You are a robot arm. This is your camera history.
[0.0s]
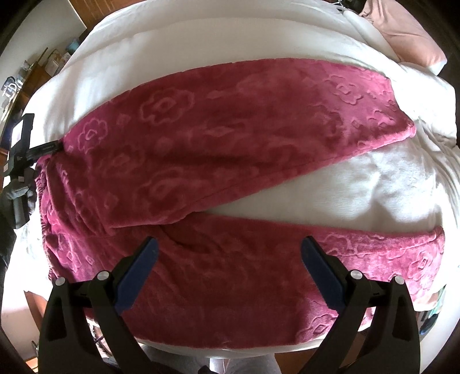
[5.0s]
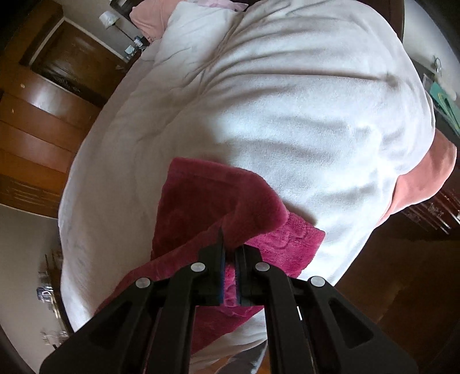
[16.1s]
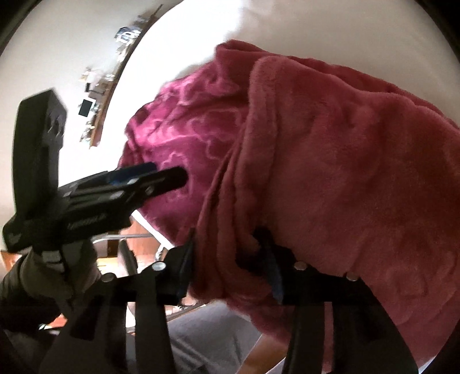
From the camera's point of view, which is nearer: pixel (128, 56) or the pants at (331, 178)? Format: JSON {"estimate": "pants at (331, 178)"}
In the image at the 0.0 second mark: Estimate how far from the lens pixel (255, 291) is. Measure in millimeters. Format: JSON {"estimate_mm": 229}
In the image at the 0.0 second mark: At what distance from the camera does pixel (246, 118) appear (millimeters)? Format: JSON {"estimate_mm": 246}
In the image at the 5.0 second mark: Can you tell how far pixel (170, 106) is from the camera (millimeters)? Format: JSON {"estimate_mm": 395}
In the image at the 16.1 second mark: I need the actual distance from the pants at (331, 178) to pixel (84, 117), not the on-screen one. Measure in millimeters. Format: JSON {"estimate_mm": 2536}
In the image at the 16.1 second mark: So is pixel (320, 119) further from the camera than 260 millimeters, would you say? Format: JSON {"estimate": false}
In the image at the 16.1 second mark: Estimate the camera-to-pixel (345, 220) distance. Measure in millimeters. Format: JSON {"estimate_mm": 110}
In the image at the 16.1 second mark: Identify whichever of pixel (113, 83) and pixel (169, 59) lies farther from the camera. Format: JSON {"estimate": "pixel (113, 83)"}
